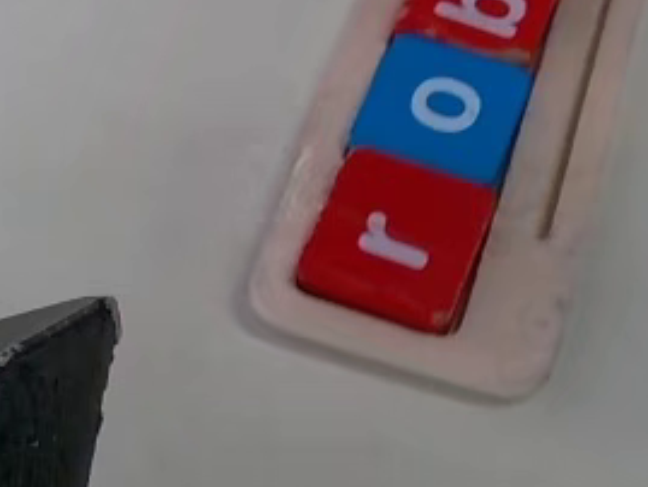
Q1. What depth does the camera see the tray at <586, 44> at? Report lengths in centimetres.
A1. Somewhere near 21.2 centimetres.

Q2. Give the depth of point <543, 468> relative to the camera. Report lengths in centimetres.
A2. 17.0 centimetres, roughly.

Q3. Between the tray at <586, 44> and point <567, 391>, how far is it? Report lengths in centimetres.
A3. About 8.2 centimetres, straight-line.

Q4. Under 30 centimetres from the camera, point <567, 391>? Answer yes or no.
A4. yes

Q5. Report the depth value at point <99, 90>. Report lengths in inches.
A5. 8.4 inches, roughly.

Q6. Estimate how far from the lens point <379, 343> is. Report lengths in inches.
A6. It's about 7.1 inches away.

